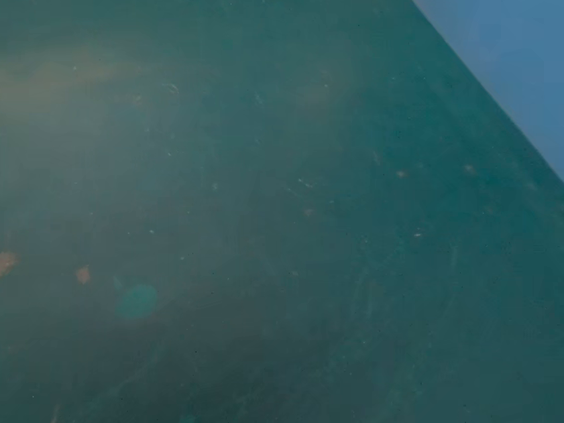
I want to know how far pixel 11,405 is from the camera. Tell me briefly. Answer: The photo places pixel 11,405 at a depth of 15.8 cm.
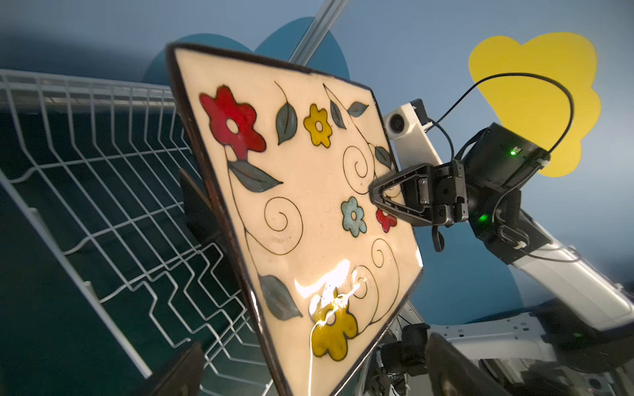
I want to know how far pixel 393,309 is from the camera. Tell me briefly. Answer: The photo places pixel 393,309 at a depth of 21.2 cm.
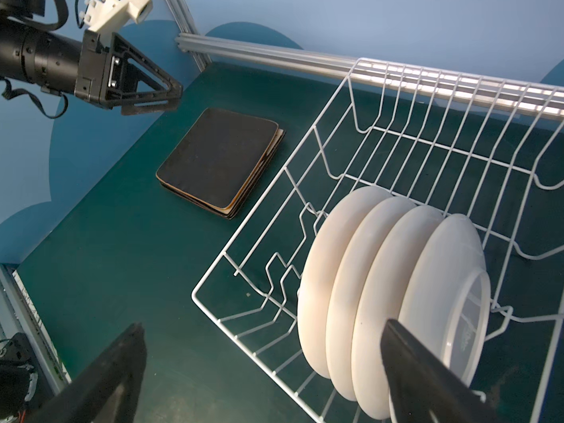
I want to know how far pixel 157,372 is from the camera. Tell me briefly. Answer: The photo places pixel 157,372 at a depth of 41.2 cm.
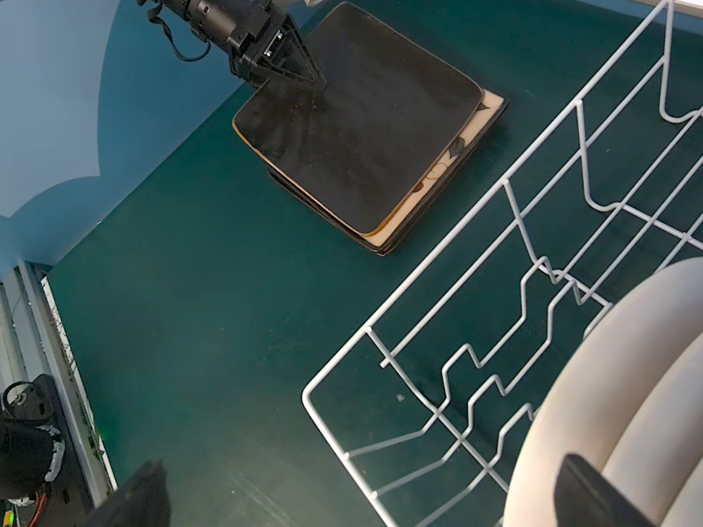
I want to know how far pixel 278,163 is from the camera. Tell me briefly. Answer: The photo places pixel 278,163 at a depth of 51.5 cm.
